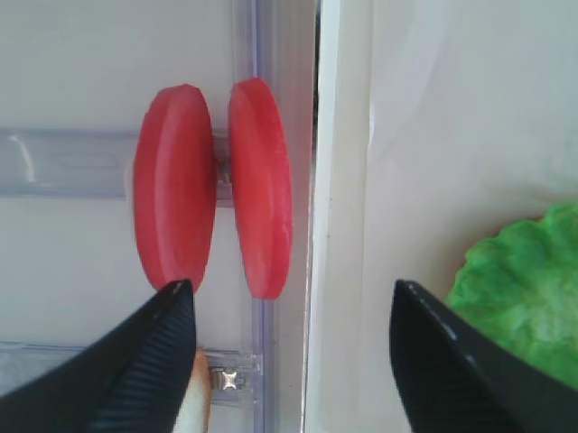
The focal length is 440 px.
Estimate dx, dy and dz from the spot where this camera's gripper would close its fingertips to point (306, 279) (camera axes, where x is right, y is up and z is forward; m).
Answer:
(0.008, -0.016, 0.112)

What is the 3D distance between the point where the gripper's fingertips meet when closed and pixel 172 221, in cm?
4.6

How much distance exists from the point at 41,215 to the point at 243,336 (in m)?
0.125

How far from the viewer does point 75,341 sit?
257 mm

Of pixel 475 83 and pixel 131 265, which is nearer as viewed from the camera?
pixel 475 83

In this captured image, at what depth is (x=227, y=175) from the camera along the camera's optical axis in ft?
0.700

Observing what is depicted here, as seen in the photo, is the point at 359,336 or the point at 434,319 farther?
the point at 359,336

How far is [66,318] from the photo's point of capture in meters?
0.252

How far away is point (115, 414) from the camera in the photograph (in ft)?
0.229

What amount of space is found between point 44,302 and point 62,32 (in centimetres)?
14.6

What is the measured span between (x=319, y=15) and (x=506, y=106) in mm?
92

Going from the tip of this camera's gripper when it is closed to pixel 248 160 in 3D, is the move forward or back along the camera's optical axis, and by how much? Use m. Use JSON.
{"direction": "forward", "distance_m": 0.022}

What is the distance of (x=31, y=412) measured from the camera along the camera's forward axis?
0.062 m

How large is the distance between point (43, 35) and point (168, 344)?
0.166 metres

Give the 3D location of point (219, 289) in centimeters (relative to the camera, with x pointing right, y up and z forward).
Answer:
(-3.8, -5.0, 24.1)

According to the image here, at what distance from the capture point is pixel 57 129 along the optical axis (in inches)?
8.36

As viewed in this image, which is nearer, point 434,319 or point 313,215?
point 434,319

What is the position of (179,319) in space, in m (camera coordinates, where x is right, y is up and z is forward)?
(-0.026, -0.029, 0.104)

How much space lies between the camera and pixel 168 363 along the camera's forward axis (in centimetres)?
9.8

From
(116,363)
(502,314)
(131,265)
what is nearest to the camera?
(116,363)

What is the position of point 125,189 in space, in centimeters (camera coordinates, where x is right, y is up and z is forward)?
(-8.2, 0.3, 22.2)

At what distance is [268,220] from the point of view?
0.438 ft

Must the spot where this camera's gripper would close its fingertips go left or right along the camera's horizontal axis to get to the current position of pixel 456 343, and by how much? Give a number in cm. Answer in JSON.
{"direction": "right", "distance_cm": 3.0}

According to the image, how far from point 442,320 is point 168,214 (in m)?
0.084

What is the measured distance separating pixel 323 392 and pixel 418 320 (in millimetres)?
187

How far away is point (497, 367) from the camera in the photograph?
7.6 cm

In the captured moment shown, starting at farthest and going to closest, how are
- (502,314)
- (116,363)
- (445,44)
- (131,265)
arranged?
(131,265)
(502,314)
(445,44)
(116,363)
